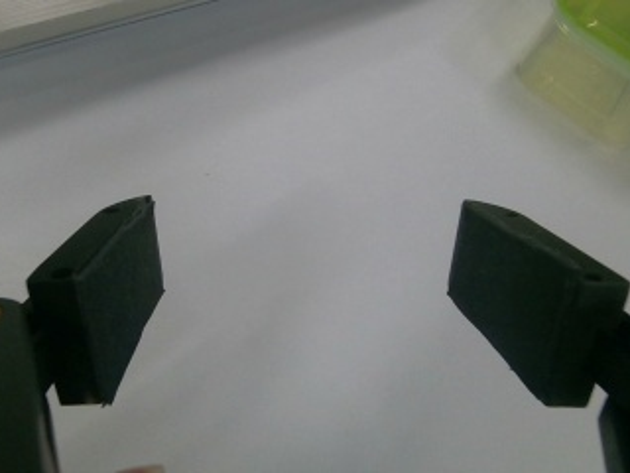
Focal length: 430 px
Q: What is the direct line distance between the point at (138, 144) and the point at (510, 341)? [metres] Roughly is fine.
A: 0.17m
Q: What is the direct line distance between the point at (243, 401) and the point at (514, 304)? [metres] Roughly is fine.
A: 0.10m
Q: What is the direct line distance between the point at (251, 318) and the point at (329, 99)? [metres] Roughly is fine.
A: 0.13m
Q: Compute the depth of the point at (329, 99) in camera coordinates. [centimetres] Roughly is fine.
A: 24cm
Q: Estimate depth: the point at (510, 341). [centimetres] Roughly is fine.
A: 9cm
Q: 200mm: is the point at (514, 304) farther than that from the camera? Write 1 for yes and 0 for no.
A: 0
